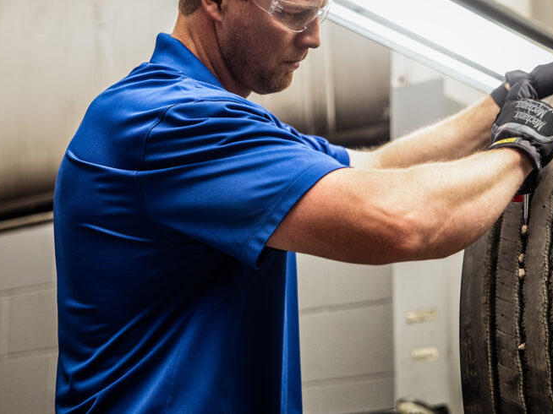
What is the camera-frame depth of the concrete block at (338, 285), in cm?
323.2
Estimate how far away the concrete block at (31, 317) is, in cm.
381.8
